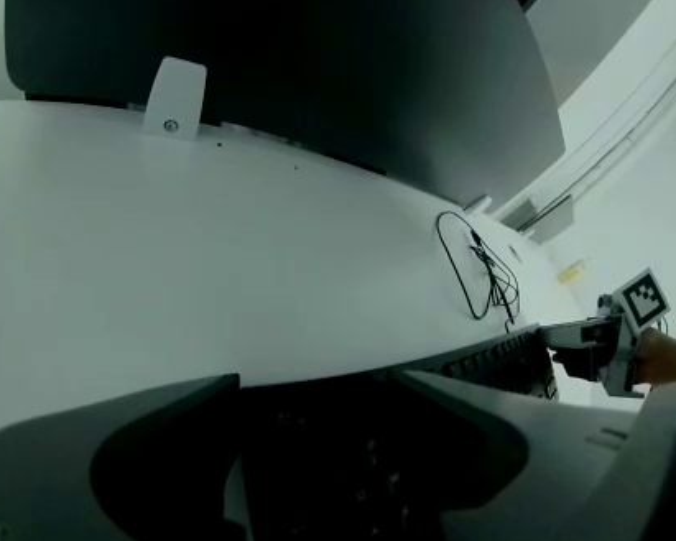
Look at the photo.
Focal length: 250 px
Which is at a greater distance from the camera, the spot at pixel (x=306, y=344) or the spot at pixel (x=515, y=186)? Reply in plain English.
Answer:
Of the spot at pixel (x=306, y=344) and the spot at pixel (x=515, y=186), the more distant from the viewpoint is the spot at pixel (x=515, y=186).
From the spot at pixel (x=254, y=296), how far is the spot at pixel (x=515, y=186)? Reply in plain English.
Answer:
The real-world distance between the spot at pixel (x=254, y=296) and the spot at pixel (x=515, y=186) is approximately 0.600 m.
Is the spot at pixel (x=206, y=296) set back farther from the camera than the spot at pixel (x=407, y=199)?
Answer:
No.
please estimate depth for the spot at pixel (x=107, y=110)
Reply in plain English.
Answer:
The image puts the spot at pixel (x=107, y=110) at a depth of 0.118 m.
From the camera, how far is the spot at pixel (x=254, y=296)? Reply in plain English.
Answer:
The estimated depth of the spot at pixel (x=254, y=296) from the camera is 0.127 m.
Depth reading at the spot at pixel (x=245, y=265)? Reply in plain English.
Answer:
The image puts the spot at pixel (x=245, y=265) at a depth of 0.133 m.
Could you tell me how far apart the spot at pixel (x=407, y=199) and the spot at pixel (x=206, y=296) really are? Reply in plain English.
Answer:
The actual distance between the spot at pixel (x=407, y=199) and the spot at pixel (x=206, y=296) is close to 0.289 m.
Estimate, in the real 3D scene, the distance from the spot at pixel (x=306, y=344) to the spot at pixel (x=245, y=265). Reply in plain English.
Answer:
A string stretched from the spot at pixel (x=306, y=344) to the spot at pixel (x=245, y=265) would measure 0.055 m.
